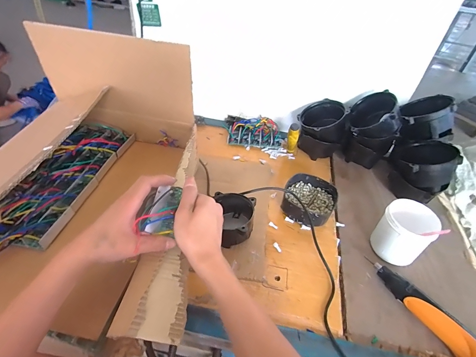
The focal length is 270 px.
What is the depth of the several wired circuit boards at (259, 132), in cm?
84.3
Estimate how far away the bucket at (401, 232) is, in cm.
55.2
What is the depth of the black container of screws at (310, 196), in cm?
63.4
